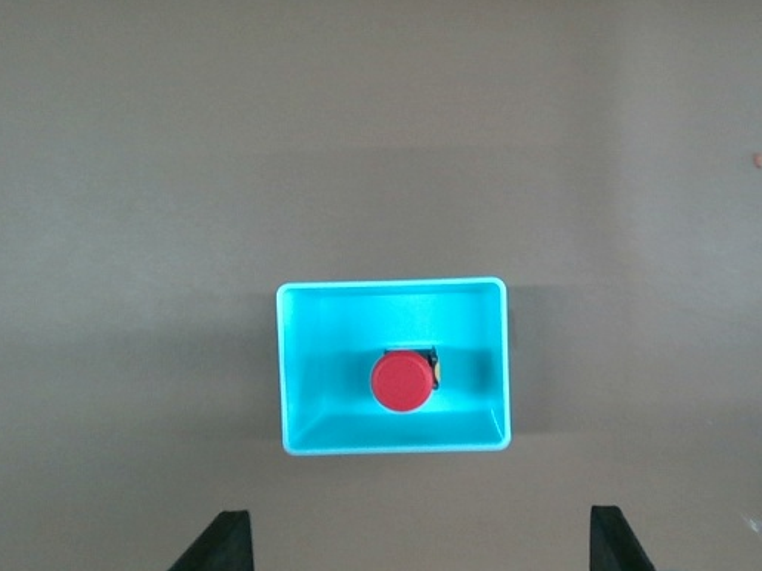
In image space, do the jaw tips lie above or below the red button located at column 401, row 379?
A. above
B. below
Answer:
B. below
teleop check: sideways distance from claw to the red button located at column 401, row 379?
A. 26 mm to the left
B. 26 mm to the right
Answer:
A. 26 mm to the left
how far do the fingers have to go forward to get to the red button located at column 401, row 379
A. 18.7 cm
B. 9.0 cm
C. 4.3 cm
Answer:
A. 18.7 cm
